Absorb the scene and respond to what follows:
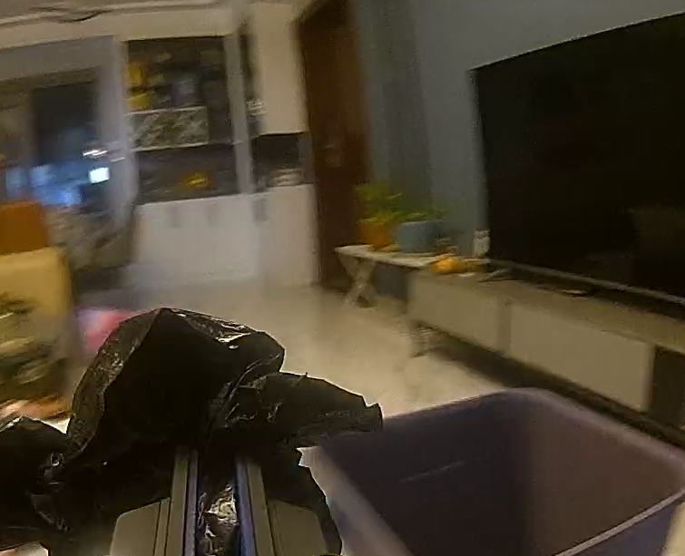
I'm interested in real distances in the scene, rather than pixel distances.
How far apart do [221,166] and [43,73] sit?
6.090ft

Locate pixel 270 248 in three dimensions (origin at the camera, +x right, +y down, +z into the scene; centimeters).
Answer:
(-60.1, -24.6, 473.4)

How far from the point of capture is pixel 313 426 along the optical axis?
0.12m

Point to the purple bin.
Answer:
(518,507)

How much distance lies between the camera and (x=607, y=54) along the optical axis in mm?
1553

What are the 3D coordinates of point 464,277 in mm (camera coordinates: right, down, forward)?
(506, -10, 2300)

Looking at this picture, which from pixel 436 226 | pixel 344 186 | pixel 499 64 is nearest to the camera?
pixel 499 64

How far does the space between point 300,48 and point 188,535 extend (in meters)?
4.75

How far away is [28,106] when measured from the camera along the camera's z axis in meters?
4.28

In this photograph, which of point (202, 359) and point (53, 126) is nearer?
point (202, 359)

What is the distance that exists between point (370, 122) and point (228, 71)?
2.05 meters

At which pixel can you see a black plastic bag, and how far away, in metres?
(164, 407), 0.117 metres

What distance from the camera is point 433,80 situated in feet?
9.01

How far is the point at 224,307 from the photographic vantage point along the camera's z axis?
387.6cm

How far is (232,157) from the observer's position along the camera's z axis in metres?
4.96

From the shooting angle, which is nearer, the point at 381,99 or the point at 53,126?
the point at 381,99

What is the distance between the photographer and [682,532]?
3.472ft

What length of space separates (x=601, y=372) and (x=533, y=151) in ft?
2.87

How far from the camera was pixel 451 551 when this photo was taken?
45.3 centimetres
